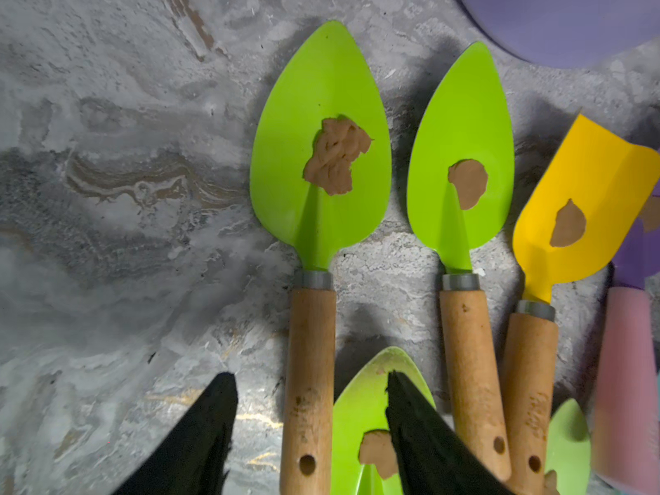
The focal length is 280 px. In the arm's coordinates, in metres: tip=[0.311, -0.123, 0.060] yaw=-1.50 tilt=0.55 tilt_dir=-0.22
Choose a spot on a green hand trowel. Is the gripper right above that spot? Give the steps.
Green hand trowel: pixel (325, 86)
Where the gripper would land: (305, 361)
Offset right in the picture ≈ 0.011 m
Offset up in the picture ≈ 0.123 m
Picture right, in the arm's axes = (cos(yaw), sin(yaw)) = (cos(-1.50), sin(-1.50)) = (0.071, -0.997)
Picture up, in the arm's axes = (-sin(yaw), cos(yaw)) = (0.997, 0.071)
Move = offset right * picture right + offset up * picture up = 0.011 * (0.071, -0.997) + 0.123 * (0.997, 0.071) = (0.123, -0.002) m
Target = tip + move = (0.311, -0.123) + (0.123, -0.002) = (0.434, -0.125) m
Distance to move = sqrt(0.123^2 + (-0.002)^2) = 0.123 m
Lined up (within 0.02 m)? 0.123 >= 0.02, so no
